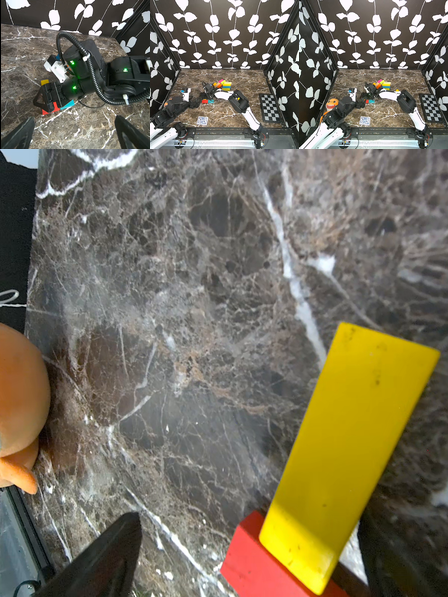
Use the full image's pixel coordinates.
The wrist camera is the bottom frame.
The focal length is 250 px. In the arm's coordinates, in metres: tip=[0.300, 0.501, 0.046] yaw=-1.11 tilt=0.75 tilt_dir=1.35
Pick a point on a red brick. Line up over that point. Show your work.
Red brick: at (249, 568)
Where the gripper would land: (265, 508)
Error right in the picture ≈ -0.008 m
Error up in the picture ≈ -0.027 m
Picture right, in the arm's axes = (cos(yaw), sin(yaw)) = (cos(-1.11), sin(-1.11)) = (0.445, -0.896)
Picture up, in the arm's axes = (-sin(yaw), cos(yaw)) = (0.896, 0.445)
Move = error right * picture right + error up * picture up = -0.008 * (0.445, -0.896) + (-0.027) * (0.896, 0.445) = (-0.028, -0.005) m
Goal = tip + move = (0.300, 0.501) + (-0.028, -0.005) = (0.272, 0.496) m
Length of the move = sqrt((-0.028)^2 + (-0.005)^2) = 0.028 m
Already lined up (within 0.02 m)? 0.028 >= 0.02, so no
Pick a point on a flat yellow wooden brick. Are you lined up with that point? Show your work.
Flat yellow wooden brick: at (353, 443)
Where the gripper would land: (265, 508)
Error right in the picture ≈ 0.035 m
Error up in the picture ≈ 0.031 m
Picture right, in the arm's axes = (cos(yaw), sin(yaw)) = (cos(-1.11), sin(-1.11)) = (0.445, -0.896)
Picture up, in the arm's axes = (-sin(yaw), cos(yaw)) = (0.896, 0.445)
Move = error right * picture right + error up * picture up = 0.035 * (0.445, -0.896) + 0.031 * (0.896, 0.445) = (0.043, -0.018) m
Goal = tip + move = (0.300, 0.501) + (0.043, -0.018) = (0.343, 0.483) m
Length of the move = sqrt(0.043^2 + (-0.018)^2) = 0.047 m
Lined up (within 0.02 m)? 0.047 >= 0.02, so no
